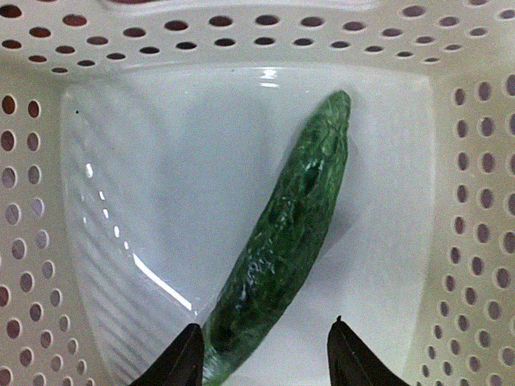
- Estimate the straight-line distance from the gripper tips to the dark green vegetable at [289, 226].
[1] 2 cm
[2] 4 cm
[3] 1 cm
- [2]
